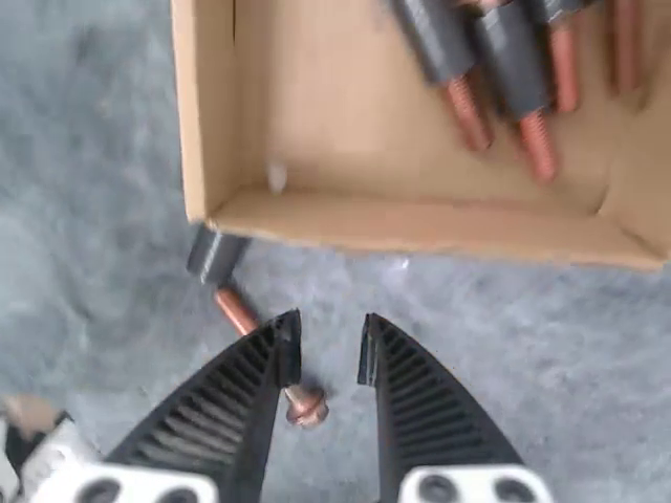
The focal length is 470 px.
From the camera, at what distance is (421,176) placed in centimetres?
18.1

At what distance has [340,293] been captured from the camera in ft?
0.68

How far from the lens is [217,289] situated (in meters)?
0.21

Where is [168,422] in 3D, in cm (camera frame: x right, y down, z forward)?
(-3.0, 3.3, 8.9)

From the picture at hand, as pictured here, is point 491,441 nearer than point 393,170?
Yes

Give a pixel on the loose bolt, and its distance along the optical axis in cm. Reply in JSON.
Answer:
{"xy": [239, 312], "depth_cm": 20.8}

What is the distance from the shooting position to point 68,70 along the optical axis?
0.18 meters

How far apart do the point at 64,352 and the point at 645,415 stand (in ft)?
0.91

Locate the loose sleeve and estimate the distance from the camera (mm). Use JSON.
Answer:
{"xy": [212, 255], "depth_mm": 195}

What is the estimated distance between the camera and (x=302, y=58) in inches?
6.62

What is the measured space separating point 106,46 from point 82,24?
0.42 inches

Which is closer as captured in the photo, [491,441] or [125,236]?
[491,441]

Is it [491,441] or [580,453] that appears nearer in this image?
[491,441]

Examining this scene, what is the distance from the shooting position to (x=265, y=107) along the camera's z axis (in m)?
0.18

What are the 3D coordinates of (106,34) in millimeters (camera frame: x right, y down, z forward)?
(-80, -77, 170)

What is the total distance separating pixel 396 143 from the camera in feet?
0.58

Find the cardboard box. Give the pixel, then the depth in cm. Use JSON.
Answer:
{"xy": [200, 116], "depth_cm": 14.1}

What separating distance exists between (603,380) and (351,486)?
5.34 inches

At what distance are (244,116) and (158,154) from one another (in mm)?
38

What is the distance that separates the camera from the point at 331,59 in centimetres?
16.8
